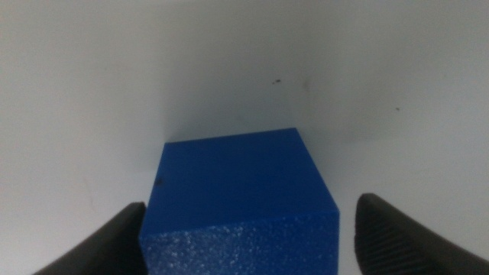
The gap between the jaw tips and the blue cube at pixel (240, 187) is about 2 cm.
